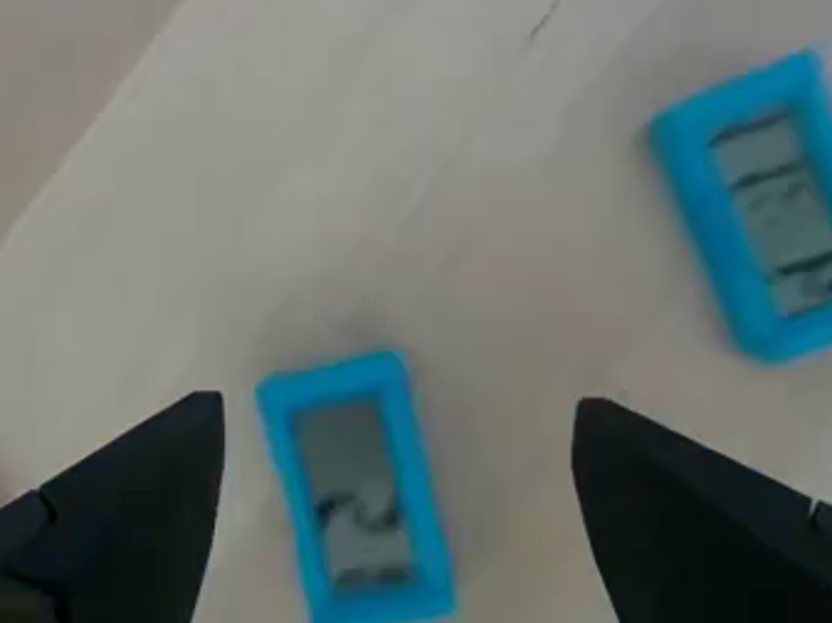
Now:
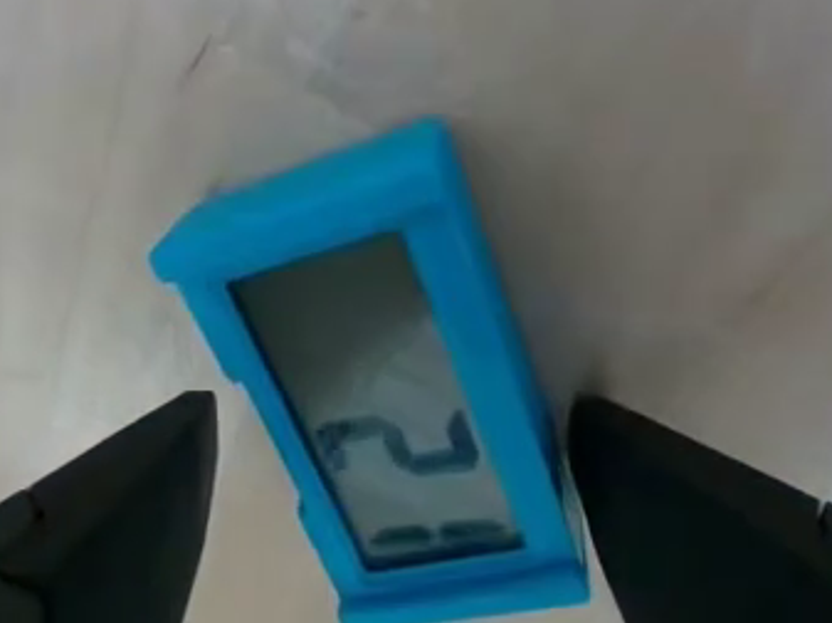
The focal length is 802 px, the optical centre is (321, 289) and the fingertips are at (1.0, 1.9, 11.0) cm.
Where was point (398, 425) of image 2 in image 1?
[362, 502]
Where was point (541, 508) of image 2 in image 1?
[432, 557]
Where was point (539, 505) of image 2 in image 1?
[431, 555]
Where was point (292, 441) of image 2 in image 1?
[302, 509]
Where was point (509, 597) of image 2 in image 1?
[408, 611]
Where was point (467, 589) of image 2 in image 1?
[386, 607]
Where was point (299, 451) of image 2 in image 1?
[305, 516]
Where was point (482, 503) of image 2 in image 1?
[399, 554]
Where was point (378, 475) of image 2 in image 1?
[346, 534]
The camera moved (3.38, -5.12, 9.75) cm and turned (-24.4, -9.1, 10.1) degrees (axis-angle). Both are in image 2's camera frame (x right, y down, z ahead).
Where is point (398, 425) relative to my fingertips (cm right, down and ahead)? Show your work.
Match in image 1: (362, 502)
Lens distortion: small
Without the rotation = (362, 502) rotated by (24.4, 9.1, -10.1) degrees = (498, 134)
Disparity in y = 134 − 425 = -291 px
Pixels from centre = 134 − 289 = -155 px
Depth = (focal length × move down − pixels from centre × move ahead) / disparity = (802 × (-5.12) − (-155) × 9.75) / (-291) = (-4106.24 − (-1511.25)) / (-291) = -2594.99 / (-291) = 8.9 cm
Right of the camera = (x − centre x) × depth / focal length = (398 − 321) × 8.9 / 802 = 0.9 cm
Down from the camera = (y − centre y) × depth / focal length = (425 − 289) × 8.9 / 802 = 1.5 cm
Offset = (right, down, depth) − fingertips = (0.9, 1.5, 8.9) − (1.0, 1.9, 11.0) = (-0.1, -0.4, -2.1) cm
Between the fingers? maybe
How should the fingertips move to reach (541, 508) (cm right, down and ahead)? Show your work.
Match in image 1: (432, 557)
Lens distortion: small
Without the rotation = (432, 557) rotated by (24.4, 9.1, -10.1) degrees = (575, 175)
Disparity in y = 175 − 508 = -333 px
Pixels from centre = 175 − 289 = -114 px
Depth = (focal length × move down − pixels from centre × move ahead) / disparity = (802 × (-5.12) − (-114) × 9.75) / (-333) = (-4106.24 − (-1111.5)) / (-333) = -2994.74 / (-333) = 9.0 cm
Right of the camera = (x − centre x) × depth / focal length = (541 − 321) × 9.0 / 802 = 2.5 cm
Down from the camera = (y − centre y) × depth / focal length = (508 − 289) × 9.0 / 802 = 2.5 cm
Offset = (right, down, depth) − fingertips = (2.5, 2.5, 9.0) − (1.0, 1.9, 11.0) = (1.5, 0.6, -2.0) cm
Between the fingers? yes
